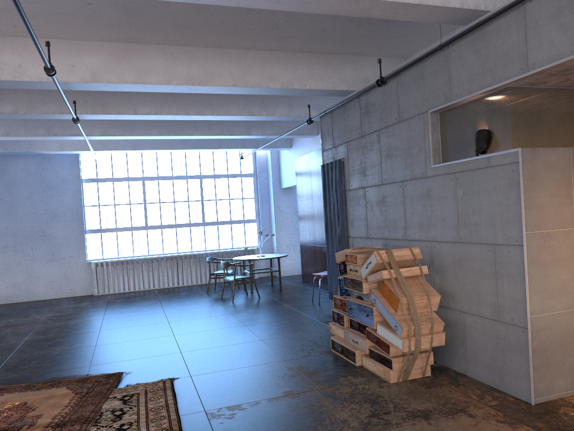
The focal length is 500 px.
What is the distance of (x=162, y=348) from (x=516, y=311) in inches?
184

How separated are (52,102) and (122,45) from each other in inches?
83.4

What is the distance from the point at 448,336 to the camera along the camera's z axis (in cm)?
522

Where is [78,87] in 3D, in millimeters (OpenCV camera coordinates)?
(-2864, -1730, 6179)

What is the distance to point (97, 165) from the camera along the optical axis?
1297 centimetres

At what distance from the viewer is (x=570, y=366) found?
14.1ft

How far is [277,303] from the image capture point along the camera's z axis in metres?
9.74

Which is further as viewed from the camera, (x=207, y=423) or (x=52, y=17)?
(x=52, y=17)

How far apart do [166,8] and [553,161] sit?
162 inches

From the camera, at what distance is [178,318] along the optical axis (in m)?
8.88

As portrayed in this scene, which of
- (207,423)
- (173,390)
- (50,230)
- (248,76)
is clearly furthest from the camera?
(50,230)

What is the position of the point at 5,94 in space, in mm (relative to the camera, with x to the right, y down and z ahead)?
(-4461, -1939, 7310)

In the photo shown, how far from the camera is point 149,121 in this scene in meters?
9.89

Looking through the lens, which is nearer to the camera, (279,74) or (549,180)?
(549,180)

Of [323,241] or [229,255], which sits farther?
[229,255]

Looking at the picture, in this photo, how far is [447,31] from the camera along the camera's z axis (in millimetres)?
6448

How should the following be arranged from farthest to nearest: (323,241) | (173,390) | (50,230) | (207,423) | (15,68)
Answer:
(50,230), (323,241), (15,68), (173,390), (207,423)

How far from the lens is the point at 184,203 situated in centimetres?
1372

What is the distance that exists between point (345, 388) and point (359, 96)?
12.8 ft

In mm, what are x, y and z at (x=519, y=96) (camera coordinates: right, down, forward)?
(1858, -1136, 4357)

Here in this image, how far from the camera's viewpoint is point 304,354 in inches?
240

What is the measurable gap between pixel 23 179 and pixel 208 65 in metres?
8.20

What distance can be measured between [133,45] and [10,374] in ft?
14.1
